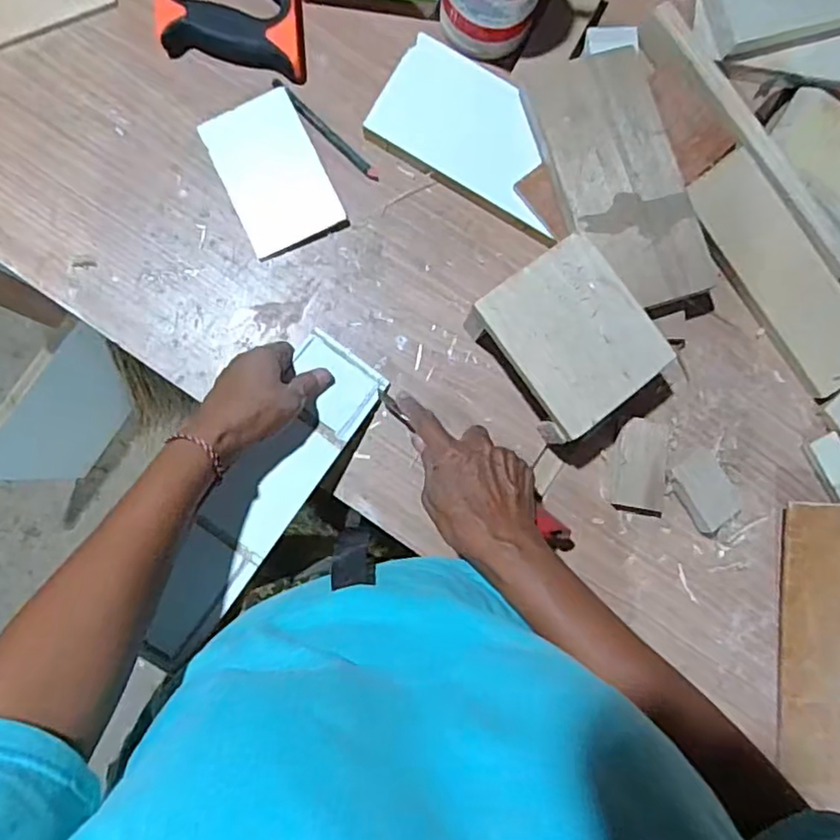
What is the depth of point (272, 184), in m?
0.510
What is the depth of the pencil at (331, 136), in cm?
51.9
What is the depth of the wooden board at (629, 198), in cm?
50.2
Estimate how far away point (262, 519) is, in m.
0.450
